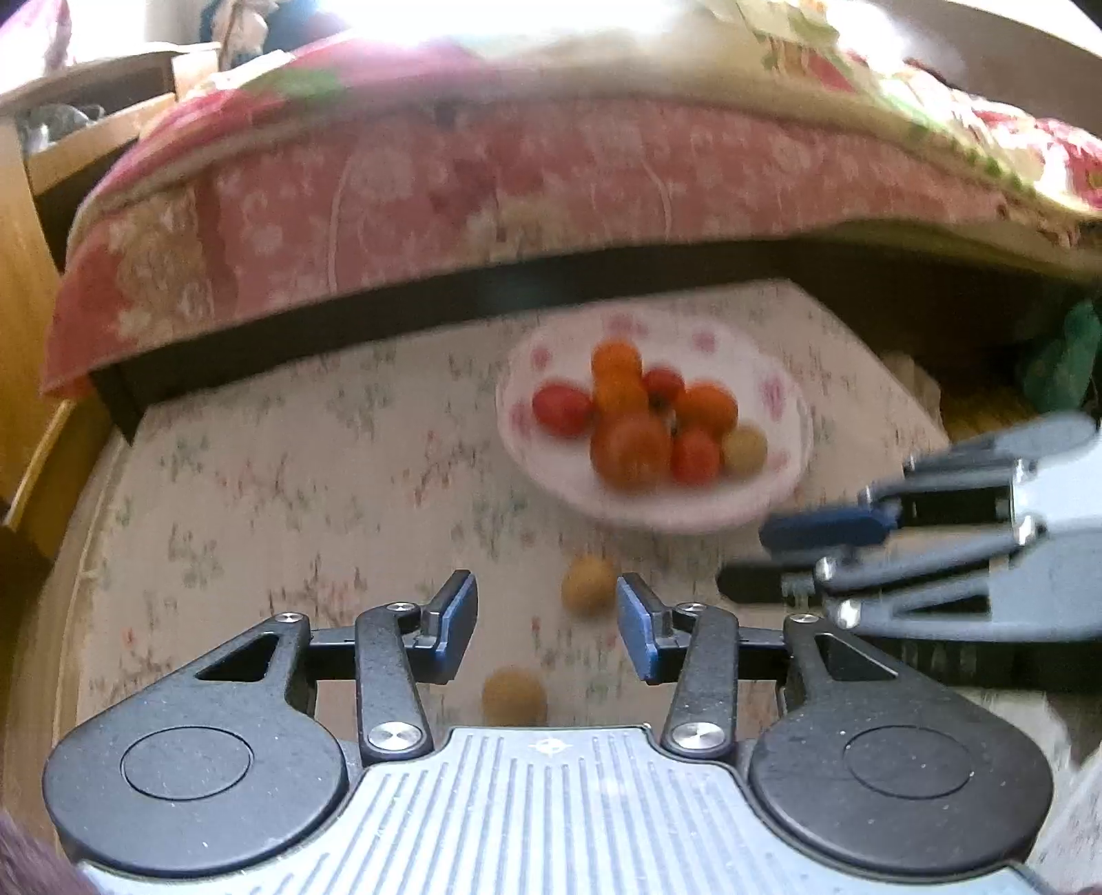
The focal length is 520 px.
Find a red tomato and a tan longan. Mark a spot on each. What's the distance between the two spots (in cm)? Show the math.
Red tomato: at (560, 405), depth ≈ 24.1 cm
Tan longan: at (514, 697), depth ≈ 16.0 cm
Difference across the image ≈ 10.7 cm
Depth difference = 24.1 - 16.0 = 8.1 cm
Total distance = √(difference across the image² + depth difference²) = √(10.7² + 8.1²) = 13.4 cm
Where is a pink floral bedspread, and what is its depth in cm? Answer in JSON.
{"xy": [335, 175], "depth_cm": 24.1}
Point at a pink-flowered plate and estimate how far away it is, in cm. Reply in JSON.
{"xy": [698, 346], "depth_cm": 28.7}
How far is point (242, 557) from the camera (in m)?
0.205
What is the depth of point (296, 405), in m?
0.272
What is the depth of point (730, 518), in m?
0.199
